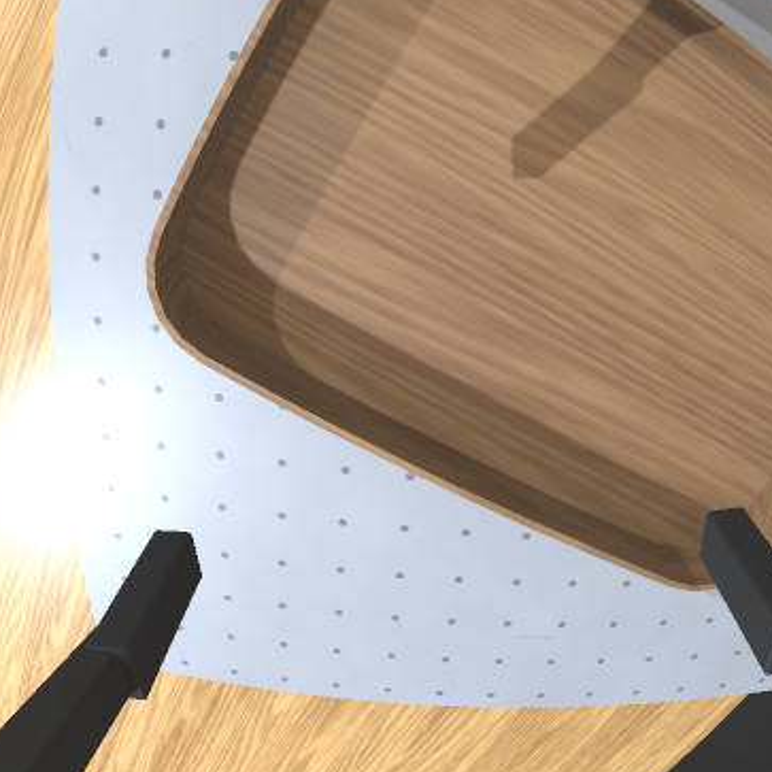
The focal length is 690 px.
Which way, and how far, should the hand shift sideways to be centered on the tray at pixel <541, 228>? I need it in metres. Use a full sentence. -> Relative to the jaws, the side-to-side position of the tray is 0.033 m to the right.
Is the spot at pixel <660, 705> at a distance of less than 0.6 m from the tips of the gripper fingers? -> Yep
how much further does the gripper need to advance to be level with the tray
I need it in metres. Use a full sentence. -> In the gripper's forward direction, the gap from the tips to the tray measures 0.108 m.
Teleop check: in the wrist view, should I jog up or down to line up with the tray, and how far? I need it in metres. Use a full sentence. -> On the wrist cam picture, the tray is away from where the fingers aim, vertically, by 0.049 m up.
